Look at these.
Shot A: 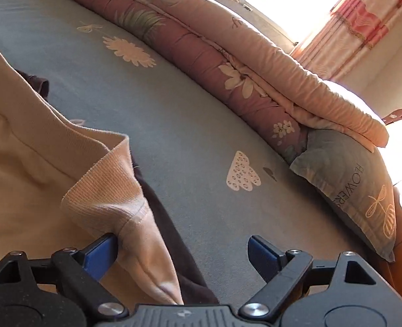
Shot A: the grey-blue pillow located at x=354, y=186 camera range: 531mm
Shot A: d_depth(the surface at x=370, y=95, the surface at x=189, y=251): 1437mm
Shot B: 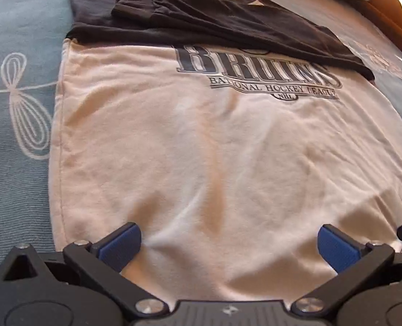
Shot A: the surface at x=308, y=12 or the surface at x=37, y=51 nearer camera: the surface at x=37, y=51
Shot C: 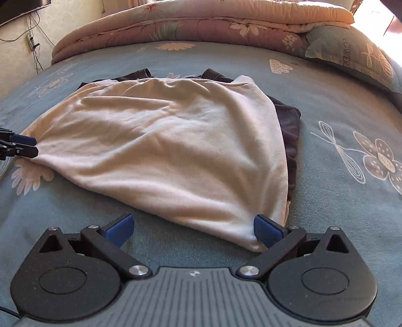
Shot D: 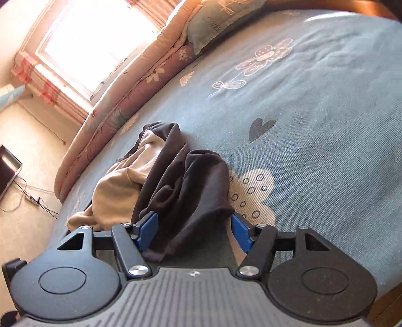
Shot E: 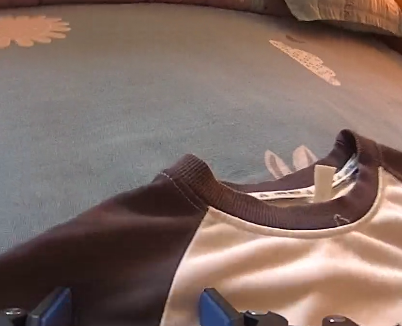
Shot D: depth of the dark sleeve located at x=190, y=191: 191mm
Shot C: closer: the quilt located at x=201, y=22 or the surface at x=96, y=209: the surface at x=96, y=209
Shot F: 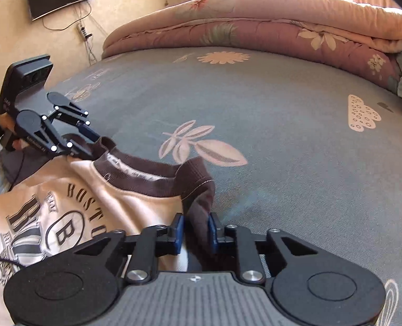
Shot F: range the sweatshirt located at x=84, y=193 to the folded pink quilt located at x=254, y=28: 637mm
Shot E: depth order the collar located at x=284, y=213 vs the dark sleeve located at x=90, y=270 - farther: the collar
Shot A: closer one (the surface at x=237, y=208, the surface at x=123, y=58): the surface at x=237, y=208
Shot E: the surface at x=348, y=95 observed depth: 482mm
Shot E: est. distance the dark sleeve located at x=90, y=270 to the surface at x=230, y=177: 123mm
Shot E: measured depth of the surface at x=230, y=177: 247mm
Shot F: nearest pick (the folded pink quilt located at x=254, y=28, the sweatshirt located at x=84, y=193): the sweatshirt
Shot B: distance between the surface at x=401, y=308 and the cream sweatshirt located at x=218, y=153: 170mm
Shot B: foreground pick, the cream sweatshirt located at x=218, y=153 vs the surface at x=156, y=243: the surface at x=156, y=243
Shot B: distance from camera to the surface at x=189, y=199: 175mm
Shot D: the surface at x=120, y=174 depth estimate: 289mm
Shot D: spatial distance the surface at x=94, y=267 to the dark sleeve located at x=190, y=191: 142mm
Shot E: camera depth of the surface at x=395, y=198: 281mm
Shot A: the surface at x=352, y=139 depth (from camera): 611mm
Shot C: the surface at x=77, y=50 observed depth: 906mm
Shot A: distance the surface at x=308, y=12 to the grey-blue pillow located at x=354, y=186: 1977mm
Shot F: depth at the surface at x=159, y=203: 152mm
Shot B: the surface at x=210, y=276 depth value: 145mm
